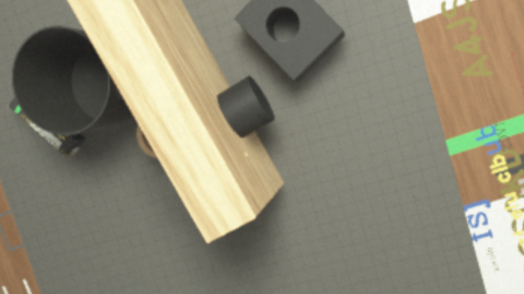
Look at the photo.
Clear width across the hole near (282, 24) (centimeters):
2.4 centimetres
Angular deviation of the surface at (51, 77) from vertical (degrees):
4°
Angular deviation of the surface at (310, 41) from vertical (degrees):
90°
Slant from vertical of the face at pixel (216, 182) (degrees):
90°
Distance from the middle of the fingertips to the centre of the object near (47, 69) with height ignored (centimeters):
18.0 centimetres
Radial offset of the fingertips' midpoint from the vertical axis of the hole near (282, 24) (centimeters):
12.0 centimetres
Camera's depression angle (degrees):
78°
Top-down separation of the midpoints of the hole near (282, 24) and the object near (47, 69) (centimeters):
15.1 centimetres
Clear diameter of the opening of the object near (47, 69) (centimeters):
7.0 centimetres
